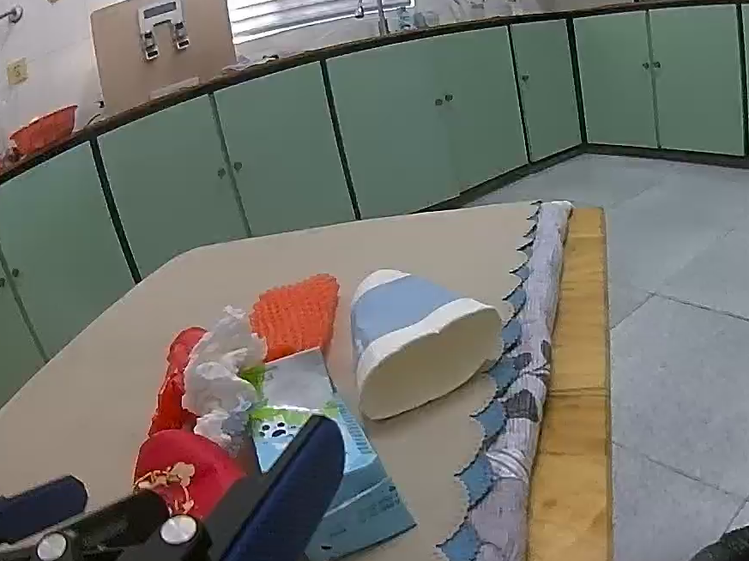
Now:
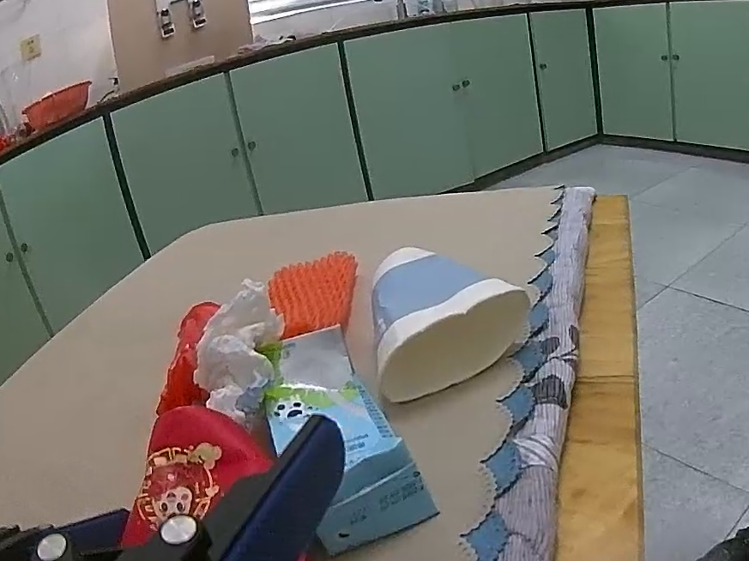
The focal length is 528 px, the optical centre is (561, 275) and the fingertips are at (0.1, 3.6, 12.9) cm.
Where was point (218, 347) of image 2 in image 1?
[202, 373]
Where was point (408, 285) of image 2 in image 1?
[385, 306]
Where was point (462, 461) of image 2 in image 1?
[437, 474]
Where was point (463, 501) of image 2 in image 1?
[438, 513]
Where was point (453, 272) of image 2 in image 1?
[428, 292]
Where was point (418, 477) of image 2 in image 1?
[394, 491]
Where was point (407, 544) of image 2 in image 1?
[385, 554]
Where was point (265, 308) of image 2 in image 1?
[247, 334]
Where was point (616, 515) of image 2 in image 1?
[585, 525]
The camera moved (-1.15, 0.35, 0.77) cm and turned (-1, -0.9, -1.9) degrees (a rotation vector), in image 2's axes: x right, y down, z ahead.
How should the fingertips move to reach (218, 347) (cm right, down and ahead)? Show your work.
Same point in image 1: (202, 373)
Lens distortion: too large to triangulate
Depth ≈ 19.7 cm
Right of the camera ≈ -15.3 cm
Down from the camera ≈ 3.2 cm
From the fingertips = (right, down, depth) - fingertips = (-15.3, 3.2, 19.7) - (0.1, 3.6, 12.9) = (-15.4, -0.4, 6.8) cm
If I closed now, would that point be between the fingertips? no
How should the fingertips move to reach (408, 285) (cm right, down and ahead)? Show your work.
Same point in image 1: (385, 306)
Lens distortion: too large to triangulate
Depth ≈ 26.6 cm
Right of the camera ≈ -7.9 cm
Down from the camera ≈ 0.5 cm
From the fingertips = (right, down, depth) - fingertips = (-7.9, 0.5, 26.6) - (0.1, 3.6, 12.9) = (-8.0, -3.1, 13.7) cm
If I closed now, would that point be between the fingertips? no
